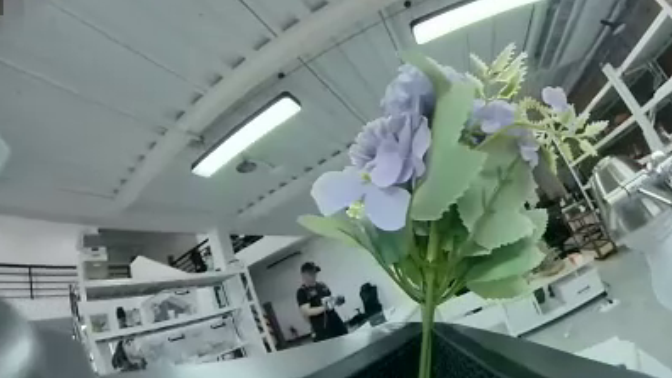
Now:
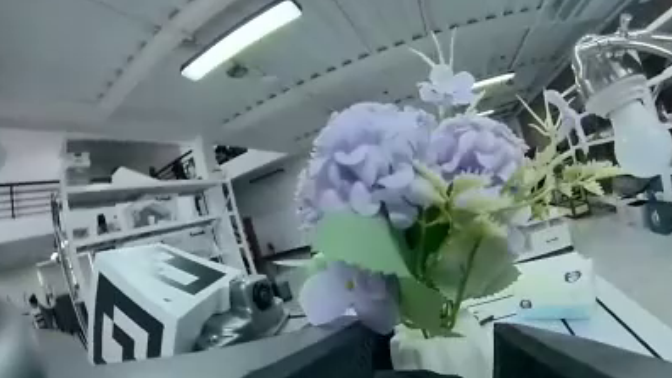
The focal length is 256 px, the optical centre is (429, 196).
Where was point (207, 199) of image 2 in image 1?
[227, 289]
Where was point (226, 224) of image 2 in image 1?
[247, 314]
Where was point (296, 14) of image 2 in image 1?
[296, 109]
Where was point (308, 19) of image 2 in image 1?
[308, 111]
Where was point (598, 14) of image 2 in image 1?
[577, 55]
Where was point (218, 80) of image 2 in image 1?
[228, 175]
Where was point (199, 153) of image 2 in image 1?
[216, 242]
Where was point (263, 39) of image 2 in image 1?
[268, 134]
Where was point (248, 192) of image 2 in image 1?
[267, 277]
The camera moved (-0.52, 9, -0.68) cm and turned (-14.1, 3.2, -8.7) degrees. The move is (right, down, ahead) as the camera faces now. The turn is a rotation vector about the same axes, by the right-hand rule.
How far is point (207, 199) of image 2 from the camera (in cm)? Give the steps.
Same point in image 1: (227, 289)
Lens distortion: too large to triangulate
Estimated depth: about 282.4 cm
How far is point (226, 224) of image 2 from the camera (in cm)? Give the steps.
Same point in image 1: (247, 314)
Lens distortion: too large to triangulate
Estimated depth: about 296.2 cm
